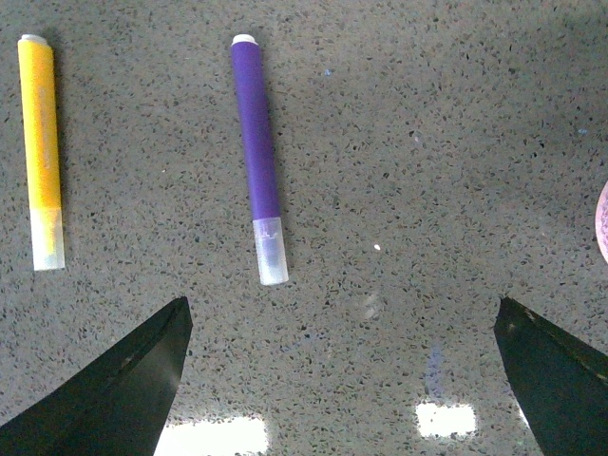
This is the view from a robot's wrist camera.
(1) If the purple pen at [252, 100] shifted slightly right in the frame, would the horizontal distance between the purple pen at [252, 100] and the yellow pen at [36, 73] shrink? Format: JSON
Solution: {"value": "no"}
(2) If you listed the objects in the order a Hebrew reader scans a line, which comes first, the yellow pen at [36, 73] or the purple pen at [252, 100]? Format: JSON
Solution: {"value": "the purple pen"}
